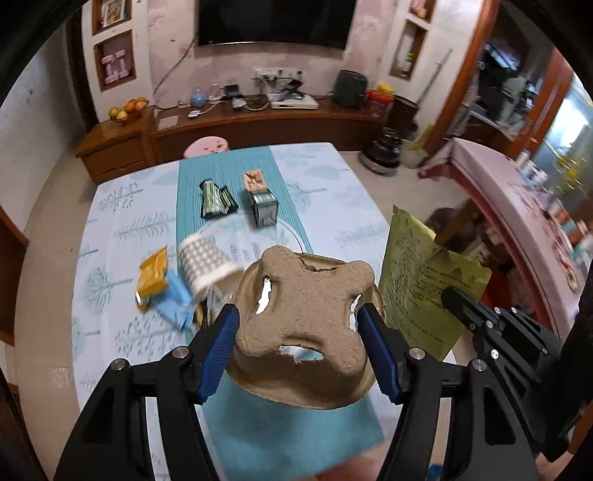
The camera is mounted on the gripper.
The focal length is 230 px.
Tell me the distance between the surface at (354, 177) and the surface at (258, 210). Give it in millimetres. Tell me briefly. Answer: Estimated: 273 millimetres.
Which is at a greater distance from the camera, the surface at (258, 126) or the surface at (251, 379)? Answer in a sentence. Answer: That would be the surface at (258, 126).
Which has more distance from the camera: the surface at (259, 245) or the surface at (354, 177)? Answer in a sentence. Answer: The surface at (354, 177) is further.
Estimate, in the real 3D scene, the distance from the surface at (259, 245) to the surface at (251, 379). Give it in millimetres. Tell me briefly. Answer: approx 281 millimetres
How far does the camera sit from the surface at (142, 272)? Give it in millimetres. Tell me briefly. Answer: Around 304 millimetres.
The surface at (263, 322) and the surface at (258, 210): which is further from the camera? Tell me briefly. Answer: Probably the surface at (258, 210).
